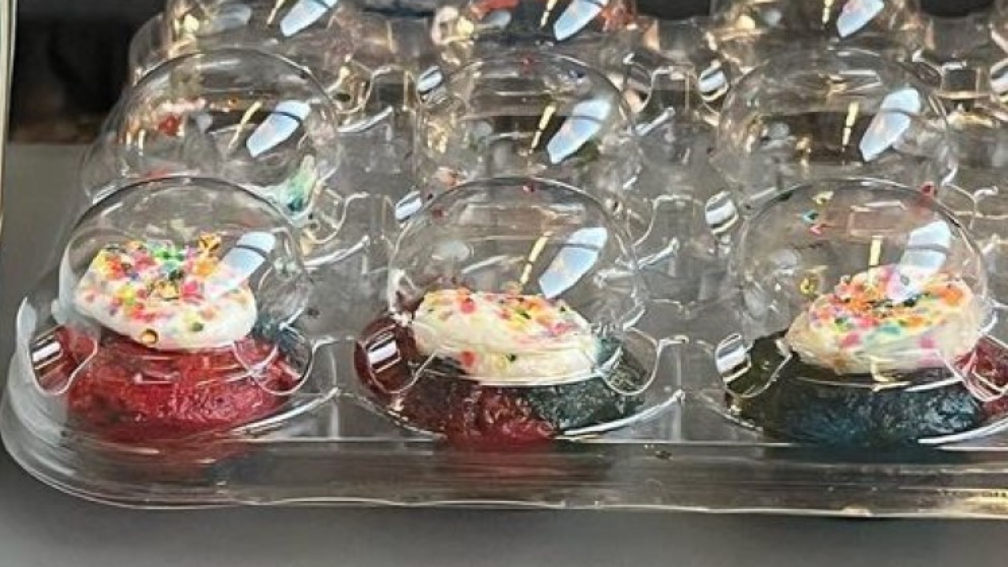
[INFO] max dimension of the white frosting swirl seen at (888, 322): 3 centimetres
[INFO] measured depth of the white frosting swirl seen at (888, 322): 39 centimetres
[INFO] object width the plastic dome lid seen at (516, 264): 3 centimetres
[INFO] Distance (the plastic dome lid seen at (516, 264), the white frosting swirl seen at (888, 322)): 5 centimetres
